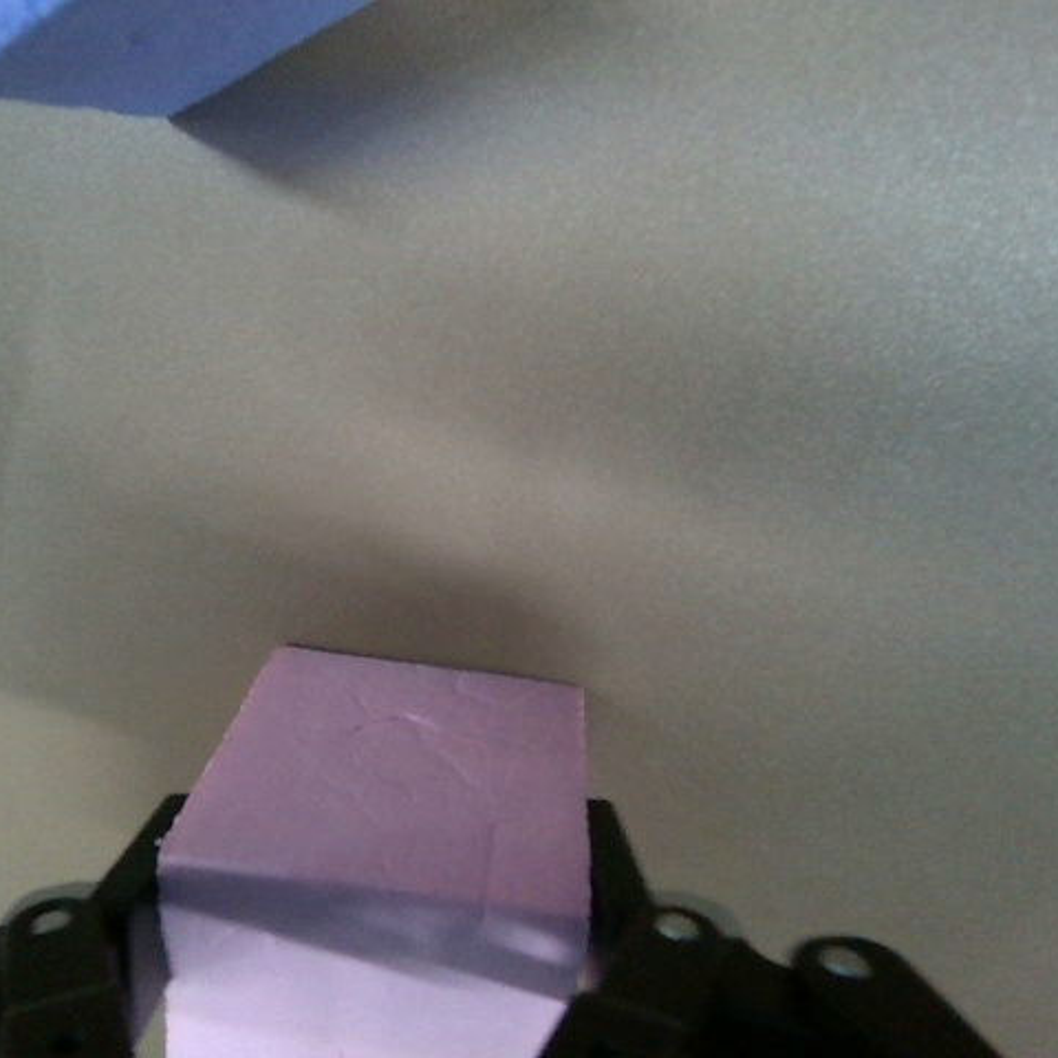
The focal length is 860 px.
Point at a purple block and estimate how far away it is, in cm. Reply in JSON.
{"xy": [378, 860], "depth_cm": 12.2}
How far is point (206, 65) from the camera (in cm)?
11.8
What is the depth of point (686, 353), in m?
0.143
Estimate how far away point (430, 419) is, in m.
0.154
